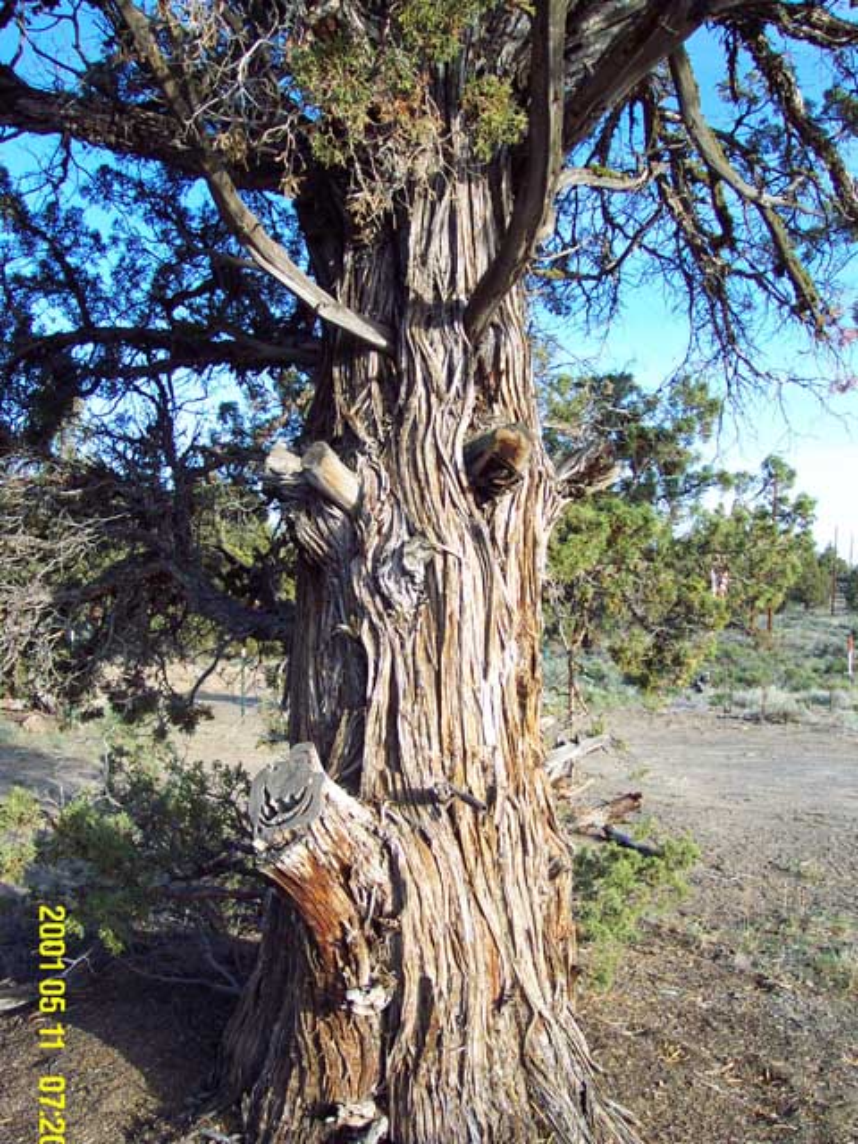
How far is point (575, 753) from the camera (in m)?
4.348
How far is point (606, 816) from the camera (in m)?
5.160
